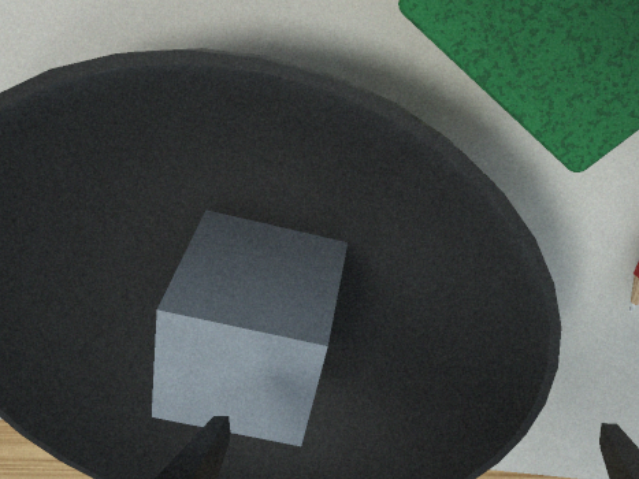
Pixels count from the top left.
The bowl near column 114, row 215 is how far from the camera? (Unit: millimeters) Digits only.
225
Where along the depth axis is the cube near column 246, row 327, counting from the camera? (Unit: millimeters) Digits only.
185
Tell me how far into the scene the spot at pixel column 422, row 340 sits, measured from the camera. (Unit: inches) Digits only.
9.2
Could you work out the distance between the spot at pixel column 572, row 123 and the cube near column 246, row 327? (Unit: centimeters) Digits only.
9.6
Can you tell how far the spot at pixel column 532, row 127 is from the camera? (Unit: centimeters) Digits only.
14.7
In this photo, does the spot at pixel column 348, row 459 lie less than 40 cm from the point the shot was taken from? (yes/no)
yes
